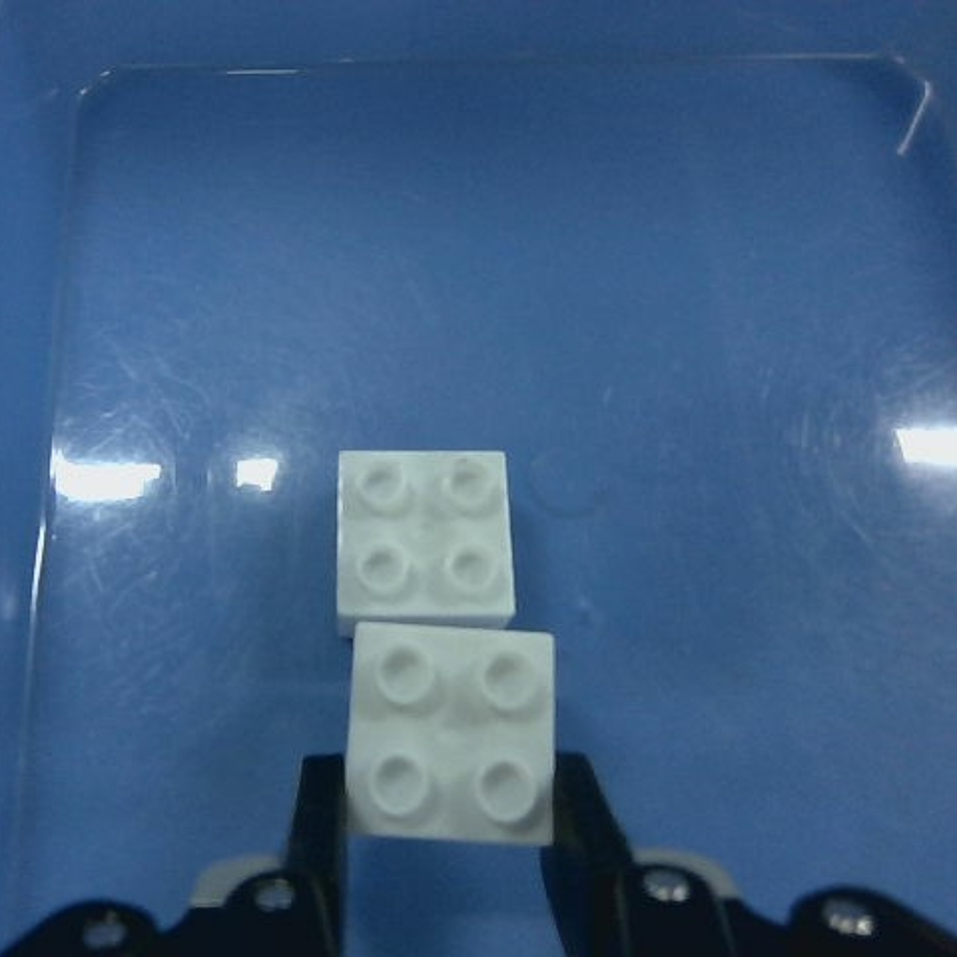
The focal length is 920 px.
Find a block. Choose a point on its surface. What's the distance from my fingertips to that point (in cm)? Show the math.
Where the fingertips would meet: pixel (445, 818), depth ≈ 16.0 cm
Block: pixel (447, 762), depth ≈ 14.2 cm
Forward = object depth − fingertip depth = 14.2 − 16.0 = -1.8 cm
Right of the fingertips ≈ -0.1 cm
Down from the fingertips ≈ -1.5 cm
Distance = √(forward² + right² + down²) = √((-1.8)² + (-0.1)² + (-1.5)²) = 2.3 cm
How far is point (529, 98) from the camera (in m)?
0.23
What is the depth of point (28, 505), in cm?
18.7
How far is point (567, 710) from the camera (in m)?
0.18
